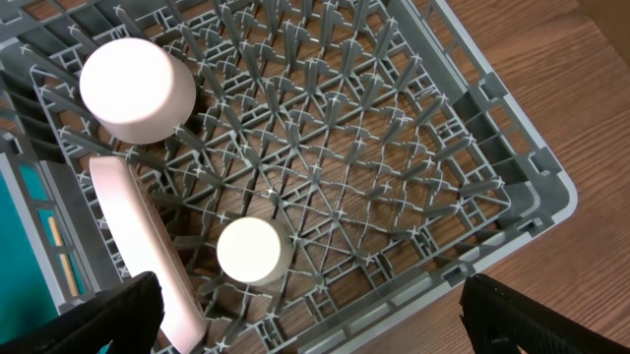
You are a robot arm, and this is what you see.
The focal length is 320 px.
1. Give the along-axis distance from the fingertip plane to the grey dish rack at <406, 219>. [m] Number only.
0.267
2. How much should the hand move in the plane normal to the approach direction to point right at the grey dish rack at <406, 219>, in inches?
right 4.5, down 5.7
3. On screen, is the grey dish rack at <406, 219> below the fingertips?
no
